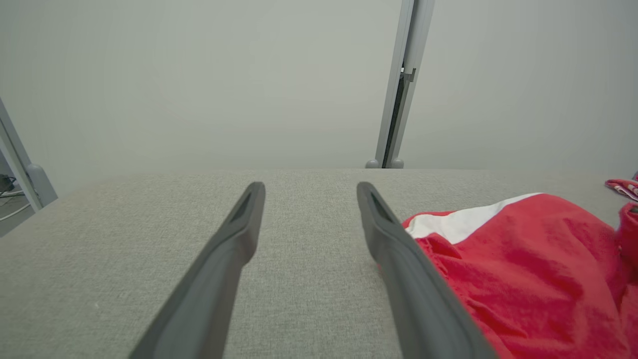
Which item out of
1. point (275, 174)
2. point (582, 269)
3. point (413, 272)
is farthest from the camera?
point (275, 174)

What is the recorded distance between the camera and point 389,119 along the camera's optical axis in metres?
0.701

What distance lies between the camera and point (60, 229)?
26.9 centimetres

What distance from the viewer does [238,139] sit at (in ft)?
2.294

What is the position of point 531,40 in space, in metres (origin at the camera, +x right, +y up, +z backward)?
(0.561, 0.388, -0.608)

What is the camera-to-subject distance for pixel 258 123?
679mm

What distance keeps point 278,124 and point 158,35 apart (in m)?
0.349

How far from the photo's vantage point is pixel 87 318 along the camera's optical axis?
17.7 centimetres

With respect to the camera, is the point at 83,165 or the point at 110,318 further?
the point at 83,165

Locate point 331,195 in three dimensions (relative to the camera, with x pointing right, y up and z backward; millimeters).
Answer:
(17, -12, -341)

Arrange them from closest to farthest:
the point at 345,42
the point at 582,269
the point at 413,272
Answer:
the point at 413,272 → the point at 582,269 → the point at 345,42

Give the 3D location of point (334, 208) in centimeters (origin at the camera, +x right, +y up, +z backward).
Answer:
(2.0, -2.8, -31.3)

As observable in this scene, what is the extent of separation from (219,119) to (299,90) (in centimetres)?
23.7

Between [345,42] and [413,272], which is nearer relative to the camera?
[413,272]

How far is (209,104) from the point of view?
2.115 feet

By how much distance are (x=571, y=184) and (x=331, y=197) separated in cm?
44.7

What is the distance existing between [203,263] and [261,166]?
0.694m

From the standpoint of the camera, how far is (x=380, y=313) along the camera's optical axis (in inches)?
7.55

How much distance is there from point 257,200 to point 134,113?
76.2 cm

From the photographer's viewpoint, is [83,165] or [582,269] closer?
[582,269]

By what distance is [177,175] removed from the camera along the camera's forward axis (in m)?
0.389

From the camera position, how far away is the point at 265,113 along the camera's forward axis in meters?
0.665

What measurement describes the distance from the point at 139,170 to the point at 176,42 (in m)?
0.396
